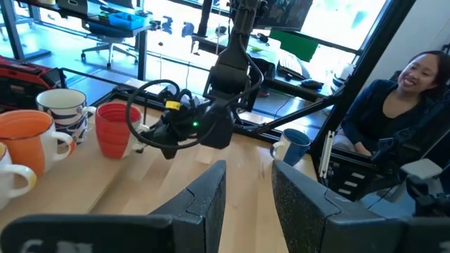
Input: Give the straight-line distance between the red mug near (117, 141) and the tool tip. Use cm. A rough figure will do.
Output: The fingertips are 44 cm from the red mug near (117, 141).
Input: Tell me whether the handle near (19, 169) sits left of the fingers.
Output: yes
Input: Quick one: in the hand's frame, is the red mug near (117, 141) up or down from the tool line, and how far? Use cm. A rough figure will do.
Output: The TCP, moving up or down in the tool frame to center on the red mug near (117, 141), needs to go 13 cm down.
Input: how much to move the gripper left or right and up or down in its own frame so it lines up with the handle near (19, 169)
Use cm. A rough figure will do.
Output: In the gripper frame, pointing the fingers straight at the handle near (19, 169) calls for a shift of 32 cm to the left and 12 cm down.
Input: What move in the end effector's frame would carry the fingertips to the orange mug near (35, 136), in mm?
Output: Using the gripper's own axes, the move from the fingertips to the orange mug near (35, 136) is 325 mm to the left, 83 mm down and 245 mm forward.
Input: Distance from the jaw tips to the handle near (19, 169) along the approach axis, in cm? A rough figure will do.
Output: 20 cm along the approach axis.
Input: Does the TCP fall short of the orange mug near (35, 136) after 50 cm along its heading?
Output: no
